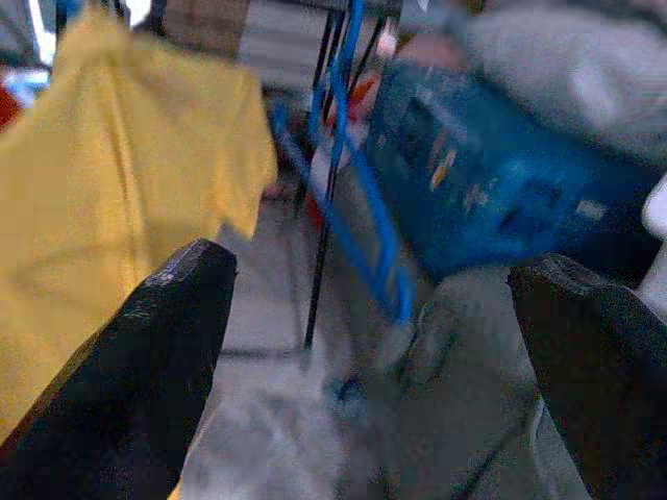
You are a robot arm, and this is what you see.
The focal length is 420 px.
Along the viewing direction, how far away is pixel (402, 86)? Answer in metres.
0.867 metres.

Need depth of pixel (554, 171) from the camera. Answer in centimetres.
56.4 centimetres.

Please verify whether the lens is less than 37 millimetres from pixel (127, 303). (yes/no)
No.

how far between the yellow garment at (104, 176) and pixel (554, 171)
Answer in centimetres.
53.0 centimetres.

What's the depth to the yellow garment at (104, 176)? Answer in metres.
0.343 metres.

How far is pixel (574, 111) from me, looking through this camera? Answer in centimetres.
61.9 centimetres.

